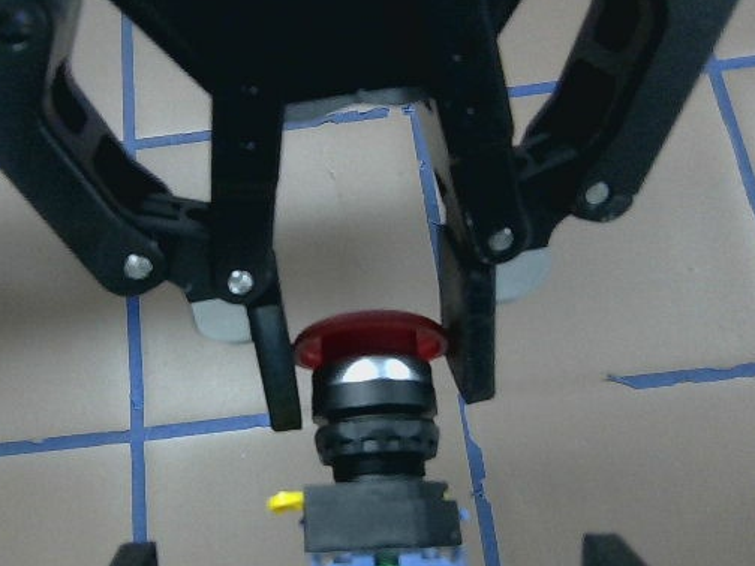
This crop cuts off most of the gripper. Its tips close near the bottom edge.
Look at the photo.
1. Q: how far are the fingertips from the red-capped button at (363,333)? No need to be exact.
About 5cm.
